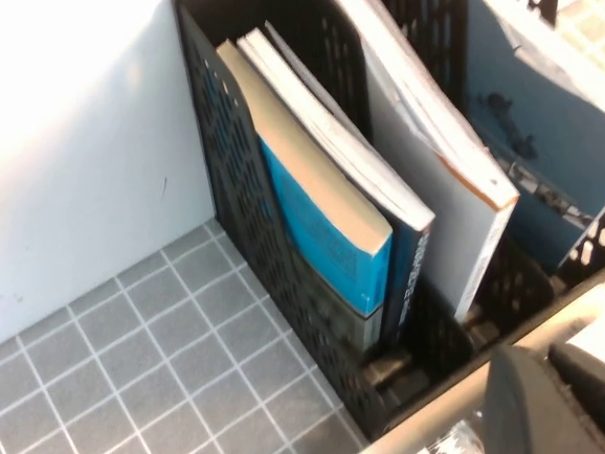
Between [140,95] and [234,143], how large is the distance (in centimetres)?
7.2

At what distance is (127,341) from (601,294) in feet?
1.397

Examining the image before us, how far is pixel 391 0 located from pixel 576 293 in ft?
0.908

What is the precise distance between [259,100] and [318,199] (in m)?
0.075

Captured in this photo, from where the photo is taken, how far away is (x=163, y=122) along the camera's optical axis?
1.539ft

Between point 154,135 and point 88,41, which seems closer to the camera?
point 88,41

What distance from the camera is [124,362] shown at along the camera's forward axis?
0.585m

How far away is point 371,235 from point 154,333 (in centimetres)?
30.9

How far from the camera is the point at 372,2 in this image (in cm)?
40.2

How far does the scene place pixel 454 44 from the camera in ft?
1.504

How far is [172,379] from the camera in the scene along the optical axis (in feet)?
1.890

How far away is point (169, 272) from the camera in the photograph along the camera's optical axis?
24.67 inches

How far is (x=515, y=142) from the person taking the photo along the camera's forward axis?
18.61 inches

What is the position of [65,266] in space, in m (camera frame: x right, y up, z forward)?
(-0.202, -0.034, 0.536)

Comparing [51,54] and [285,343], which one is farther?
[285,343]

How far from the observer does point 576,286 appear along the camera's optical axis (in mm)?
533

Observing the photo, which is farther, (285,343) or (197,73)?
(285,343)

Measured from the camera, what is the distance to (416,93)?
0.367m

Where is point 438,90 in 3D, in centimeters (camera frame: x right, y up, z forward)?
(7.8, 7.9, 37.0)

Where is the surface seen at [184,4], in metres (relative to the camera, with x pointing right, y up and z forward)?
(-0.072, 0.136, 0.387)

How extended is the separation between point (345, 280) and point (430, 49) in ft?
0.622
